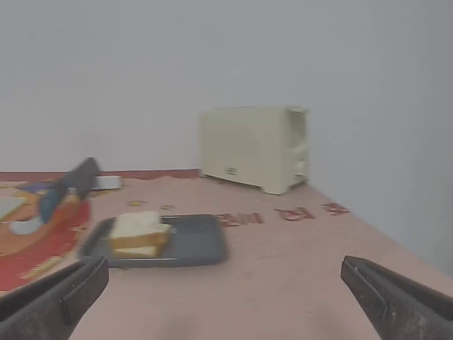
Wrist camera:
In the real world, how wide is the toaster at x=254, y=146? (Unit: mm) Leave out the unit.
150

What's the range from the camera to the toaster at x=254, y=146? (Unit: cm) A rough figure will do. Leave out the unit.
46

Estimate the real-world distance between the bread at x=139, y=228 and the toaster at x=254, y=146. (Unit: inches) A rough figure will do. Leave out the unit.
11

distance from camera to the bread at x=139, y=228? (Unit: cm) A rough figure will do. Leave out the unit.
25

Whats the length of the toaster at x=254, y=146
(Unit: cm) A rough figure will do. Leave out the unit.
23

